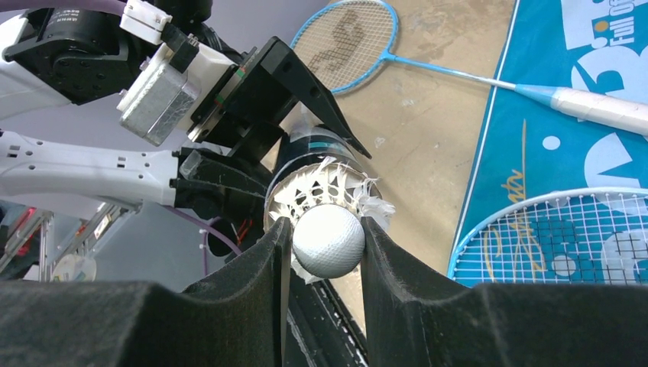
<question>I need the approach-axis distance from the fingertips to the white racket handle. Answer in centimeters.</question>
<answer>16.8 centimeters.</answer>
<question>Quick one: fingertip distance to the white feather shuttlecock @ <325, 183> in centimeters?</question>
<answer>2.0 centimeters.</answer>
<question>Side offset from my fingertips to the white racket handle in centimeters?</question>
<answer>Right 27.1 centimeters.</answer>
